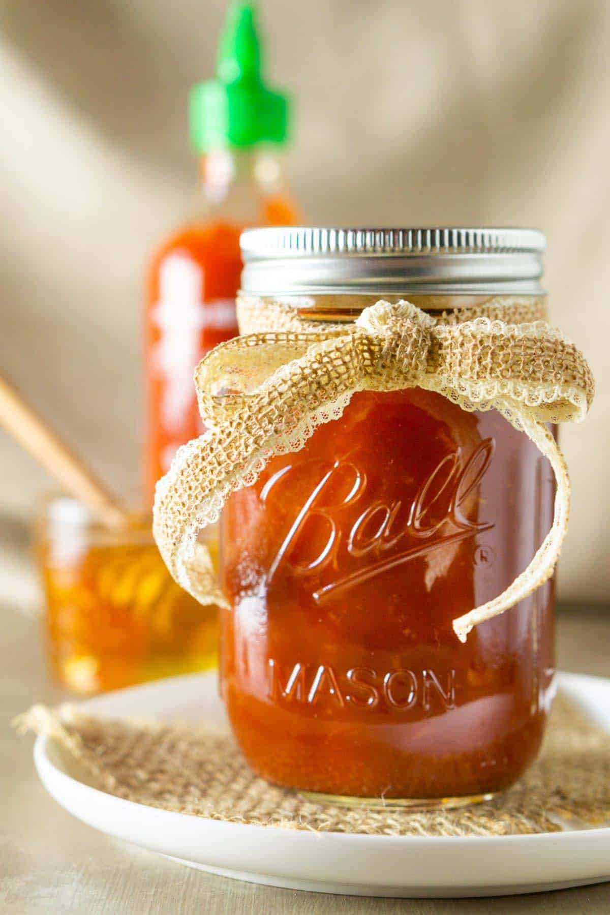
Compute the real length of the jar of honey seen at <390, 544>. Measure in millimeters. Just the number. 134
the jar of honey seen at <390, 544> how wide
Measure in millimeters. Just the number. 74
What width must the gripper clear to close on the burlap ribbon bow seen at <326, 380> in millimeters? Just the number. 94
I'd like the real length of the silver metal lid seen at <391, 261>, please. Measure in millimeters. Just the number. 69
